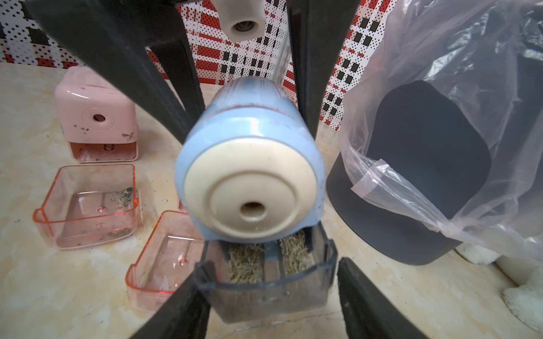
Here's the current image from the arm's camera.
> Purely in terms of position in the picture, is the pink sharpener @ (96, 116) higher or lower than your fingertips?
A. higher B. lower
A
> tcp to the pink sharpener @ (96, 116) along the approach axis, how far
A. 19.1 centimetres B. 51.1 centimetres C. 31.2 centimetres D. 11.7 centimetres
D
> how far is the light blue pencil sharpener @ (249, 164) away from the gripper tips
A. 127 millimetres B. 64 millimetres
B
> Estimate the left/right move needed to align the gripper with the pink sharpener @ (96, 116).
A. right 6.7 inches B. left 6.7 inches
B
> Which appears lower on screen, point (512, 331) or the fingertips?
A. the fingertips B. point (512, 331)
B
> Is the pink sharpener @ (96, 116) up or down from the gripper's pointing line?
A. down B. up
B
